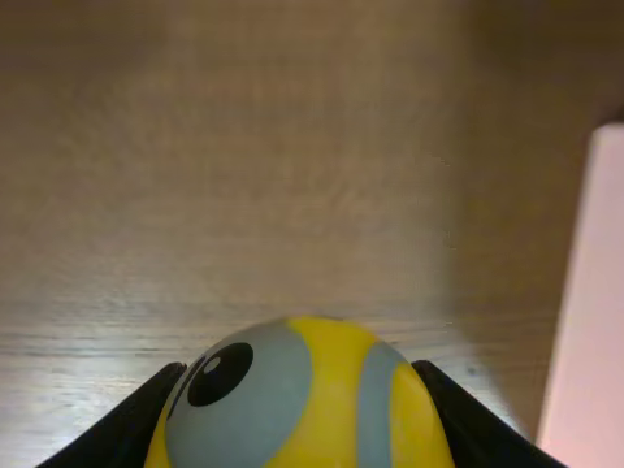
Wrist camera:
Is the separation between pixel column 169, row 445 and the camera under 100 millimetres? (yes/no) Yes
For my depth test, please say which of pixel column 300, row 411 and pixel column 572, row 310 is the farther object. Pixel column 572, row 310
Range to pixel column 72, row 395, in mm? Roughly is fine. Write numbers in words. Two hundred thirty-eight millimetres
How far off is pixel column 273, row 287 from whoever took this picture, in mm? Roughly is fine. Write numbers in words. Two hundred sixteen millimetres
How far away from the viewer does pixel column 394, row 190 sit, in mm? Roughly is fine. Write numbers in words. Two hundred one millimetres
Judging from the image, how far is pixel column 169, row 445 from pixel column 273, row 287, in mm? Roughly is fine. Write numbers in words. One hundred forty-seven millimetres
Now find how far pixel column 572, row 310 is from pixel column 72, row 395. Answer in mm. Roughly is fine. Write numbers in words. Two hundred seventy-six millimetres
